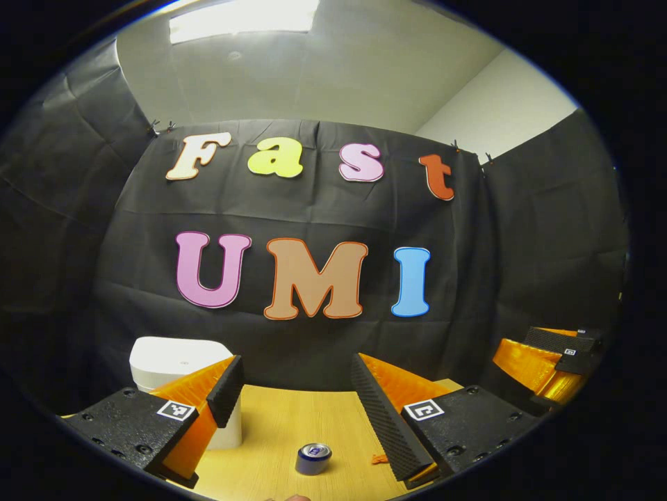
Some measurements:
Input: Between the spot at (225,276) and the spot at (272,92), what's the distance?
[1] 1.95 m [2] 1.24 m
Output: [1]
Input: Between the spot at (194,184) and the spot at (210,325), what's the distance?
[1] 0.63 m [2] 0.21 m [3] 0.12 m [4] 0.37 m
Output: [1]
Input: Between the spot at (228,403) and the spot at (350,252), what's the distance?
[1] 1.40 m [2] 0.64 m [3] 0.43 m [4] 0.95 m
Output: [2]
